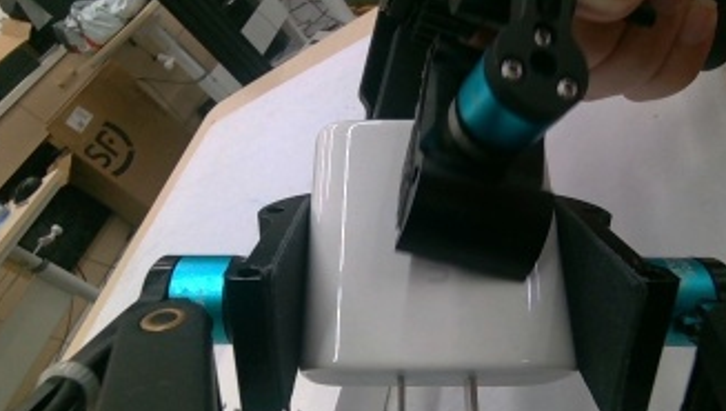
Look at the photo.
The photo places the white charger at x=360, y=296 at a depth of 3.6 inches.
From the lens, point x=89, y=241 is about 96.2 inches away.
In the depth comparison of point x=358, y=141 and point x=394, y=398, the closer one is point x=358, y=141.
